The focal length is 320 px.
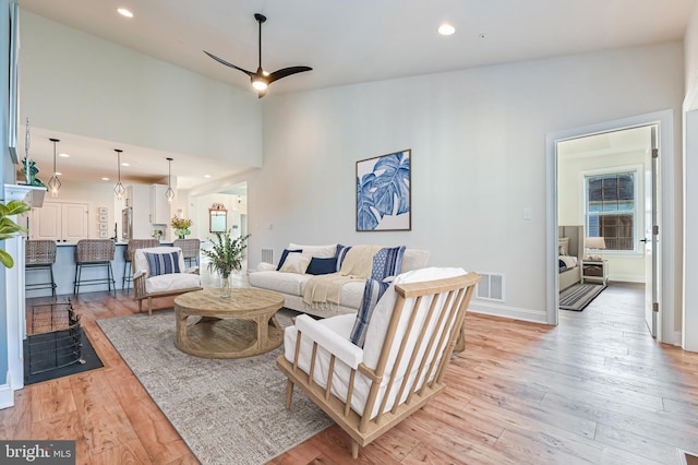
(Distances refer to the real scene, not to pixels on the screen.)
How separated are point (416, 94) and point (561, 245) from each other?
14.1 feet

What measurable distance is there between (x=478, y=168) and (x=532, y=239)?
1074mm

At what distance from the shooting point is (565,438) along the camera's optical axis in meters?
1.60

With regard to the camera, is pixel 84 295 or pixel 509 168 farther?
pixel 84 295

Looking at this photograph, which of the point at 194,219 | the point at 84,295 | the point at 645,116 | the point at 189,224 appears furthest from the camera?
the point at 194,219

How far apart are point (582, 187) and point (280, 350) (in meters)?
7.64

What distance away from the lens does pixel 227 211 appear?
1249 cm

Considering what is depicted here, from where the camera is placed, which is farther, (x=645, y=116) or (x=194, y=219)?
(x=194, y=219)

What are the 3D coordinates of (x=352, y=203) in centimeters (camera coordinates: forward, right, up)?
(539, 7, 49)

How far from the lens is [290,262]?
4.38 m

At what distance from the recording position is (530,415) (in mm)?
1802

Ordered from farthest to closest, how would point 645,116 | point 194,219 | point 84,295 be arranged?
point 194,219 > point 84,295 > point 645,116

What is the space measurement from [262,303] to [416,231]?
2.53 m

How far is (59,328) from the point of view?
11.1 ft

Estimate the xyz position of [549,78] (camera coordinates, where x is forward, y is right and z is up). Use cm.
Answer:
(353, 223, 172)

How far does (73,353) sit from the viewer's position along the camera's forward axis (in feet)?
8.73

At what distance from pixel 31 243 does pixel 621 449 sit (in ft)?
22.0

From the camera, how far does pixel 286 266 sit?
14.4ft

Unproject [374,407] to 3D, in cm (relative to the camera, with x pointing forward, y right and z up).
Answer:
(142, 12, -79)

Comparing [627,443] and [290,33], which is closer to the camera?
[627,443]

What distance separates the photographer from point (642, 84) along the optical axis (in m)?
3.00

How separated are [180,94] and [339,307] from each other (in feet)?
16.7

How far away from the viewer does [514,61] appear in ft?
12.1
